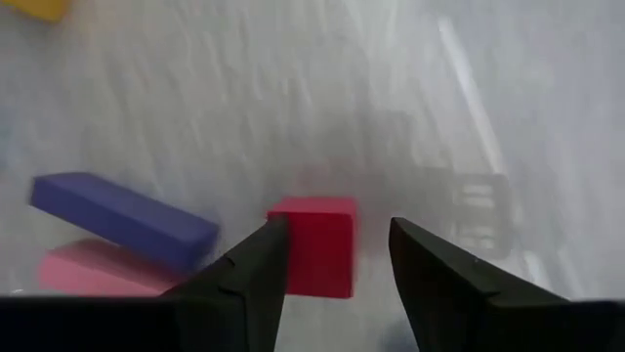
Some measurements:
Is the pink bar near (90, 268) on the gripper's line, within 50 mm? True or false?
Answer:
False.
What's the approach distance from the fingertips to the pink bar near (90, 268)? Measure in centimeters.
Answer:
1.6 cm.
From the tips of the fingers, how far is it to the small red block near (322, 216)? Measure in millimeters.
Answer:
11 mm.
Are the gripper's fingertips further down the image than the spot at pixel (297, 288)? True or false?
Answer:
False.
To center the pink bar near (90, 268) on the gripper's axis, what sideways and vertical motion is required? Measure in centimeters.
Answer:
Left by 10.5 cm, down by 2.8 cm.
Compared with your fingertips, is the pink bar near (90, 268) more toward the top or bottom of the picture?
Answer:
Bottom.
